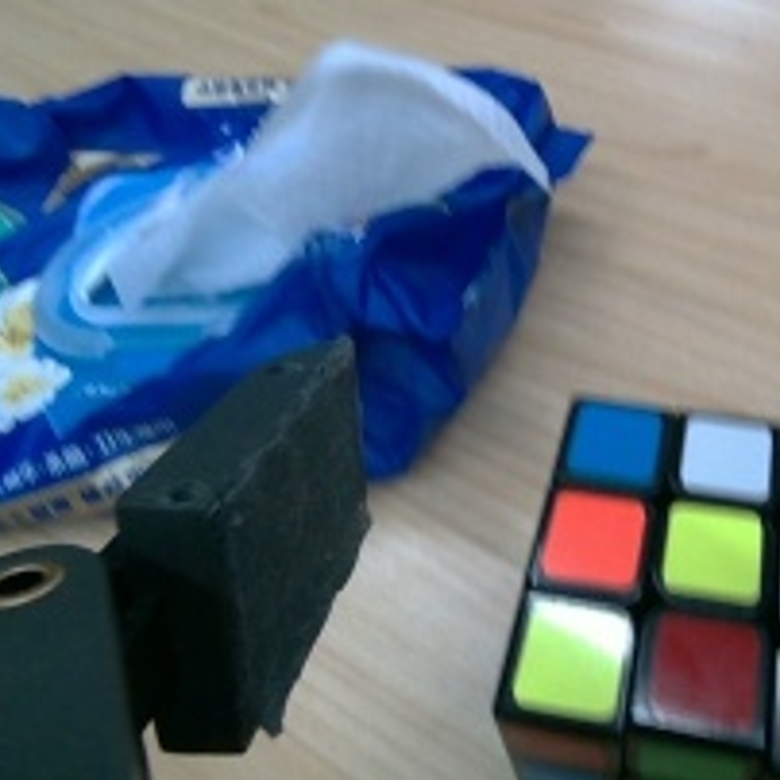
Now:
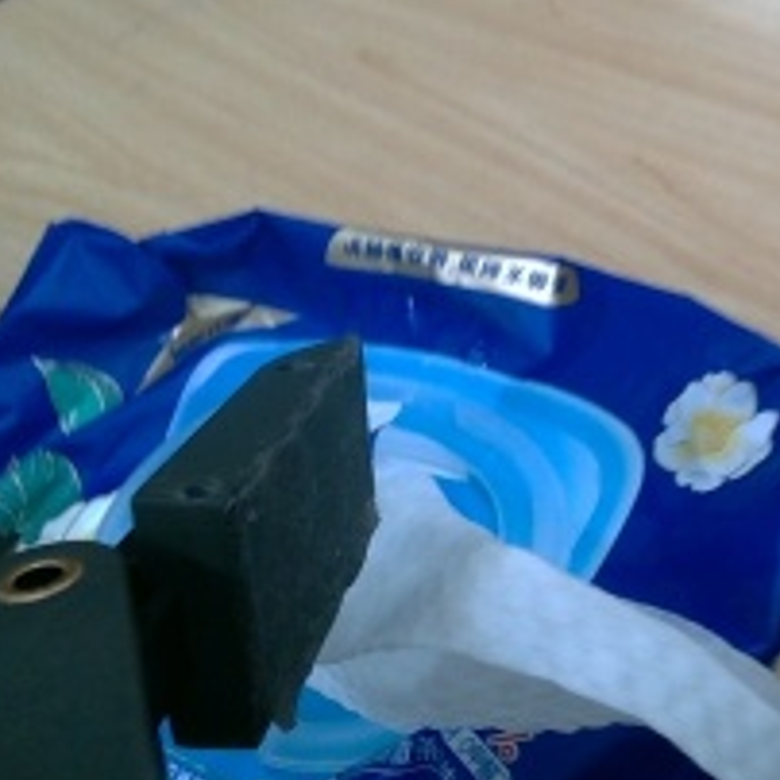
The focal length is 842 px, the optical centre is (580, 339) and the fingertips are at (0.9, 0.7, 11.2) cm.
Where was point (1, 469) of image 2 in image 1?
out of view
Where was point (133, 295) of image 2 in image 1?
[28, 143]
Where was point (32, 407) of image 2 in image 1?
out of view
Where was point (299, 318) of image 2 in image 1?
[164, 158]
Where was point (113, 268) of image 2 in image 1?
[11, 126]
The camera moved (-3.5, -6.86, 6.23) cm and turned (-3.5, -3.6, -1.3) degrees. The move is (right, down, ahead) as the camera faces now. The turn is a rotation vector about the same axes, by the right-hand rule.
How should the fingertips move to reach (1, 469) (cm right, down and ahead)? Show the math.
In image 1: out of view, so can't triangulate
Depth by eye ≈ 18.4 cm
Right of the camera ≈ -12.8 cm
Down from the camera ≈ 2.9 cm
From the fingertips = (right, down, depth) − fingertips = (-12.8, 2.9, 18.4) − (0.9, 0.7, 11.2) = (-13.7, 2.2, 7.2) cm
Would the fingertips close on that exact spot? no
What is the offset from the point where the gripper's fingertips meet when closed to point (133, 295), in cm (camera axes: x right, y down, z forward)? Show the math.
In image 1: (28, 143)
Lens distortion: small
Corrected for the turn = (28, 143) rotated by (3.5, 3.6, 1.3) degrees = (98, 85)
Shift in y = 85 − 295 = -210 px
Pixels from centre = 85 − 339 = -254 px
Depth = (focal length × move down − pixels from centre × move ahead) / shift = (842 × (-6.86) − (-254) × 6.23) / (-210) = (-5776.12 − (-1582.42)) / (-210) = -4193.7 / (-210) = 20.0 cm
Right of the camera = (x − centre x) × depth / focal length = (133 − 580) × 20.0 / 842 = -10.6 cm
Down from the camera = (y − centre y) × depth / focal length = (295 − 339) × 20.0 / 842 = -1.0 cm
From the fingertips = (right, down, depth) − fingertips = (-10.6, -1.0, 20.0) − (0.9, 0.7, 11.2) = (-11.5, -1.7, 8.8) cm
Would the fingertips close on that exact spot? no
